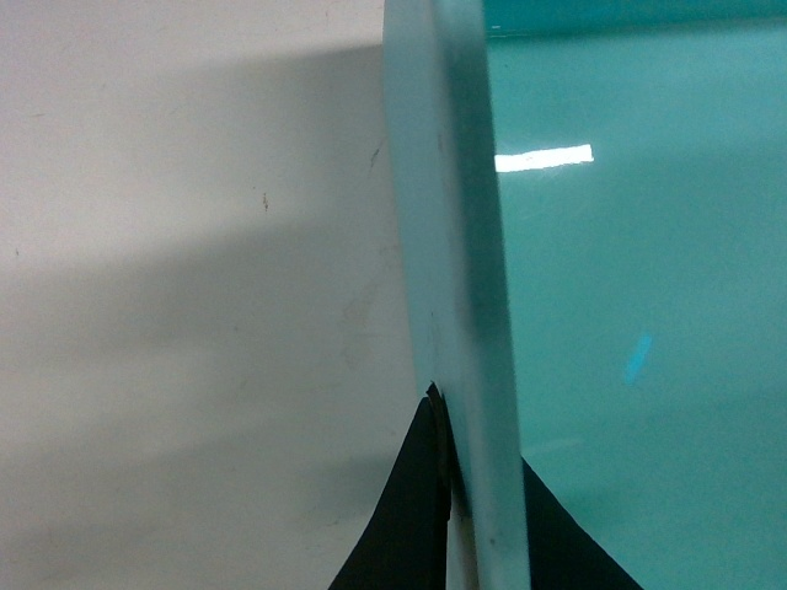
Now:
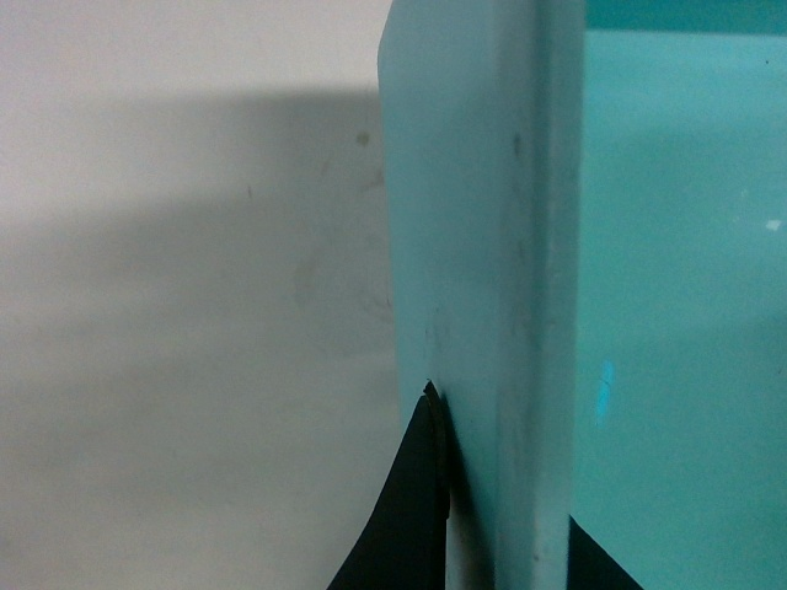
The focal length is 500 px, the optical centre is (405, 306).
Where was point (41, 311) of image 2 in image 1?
[51, 402]
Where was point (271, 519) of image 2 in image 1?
out of view
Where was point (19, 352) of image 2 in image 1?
[25, 459]
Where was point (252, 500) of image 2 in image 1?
out of view
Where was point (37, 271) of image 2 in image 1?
[44, 346]
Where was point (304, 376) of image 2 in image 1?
hidden
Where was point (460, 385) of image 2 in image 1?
on the gripper
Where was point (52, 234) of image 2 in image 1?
[60, 294]
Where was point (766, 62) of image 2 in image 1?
out of view
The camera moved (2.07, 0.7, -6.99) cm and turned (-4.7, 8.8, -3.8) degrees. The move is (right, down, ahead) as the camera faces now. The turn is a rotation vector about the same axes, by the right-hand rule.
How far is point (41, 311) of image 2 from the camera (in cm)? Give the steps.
Same point in image 1: (51, 402)
Lens distortion: small
Without the rotation = (51, 402) rotated by (4.7, -8.8, 3.8) degrees = (-80, 341)
Parallax in x = -80 - 41 = -121 px
Pixels from centre = -80 - 405 = -485 px
Depth = (focal length * move right - pixels from centre * move ahead) / parallax = (500 * 2.07 - (-485) * (-6.99)) / (-121) = (1035 - 3390.15) / (-121) = -2355.15 / (-121) = 19.5 cm
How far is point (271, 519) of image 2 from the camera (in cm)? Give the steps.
Same point in image 1: out of view, so can't triangulate
Depth: about 22.8 cm
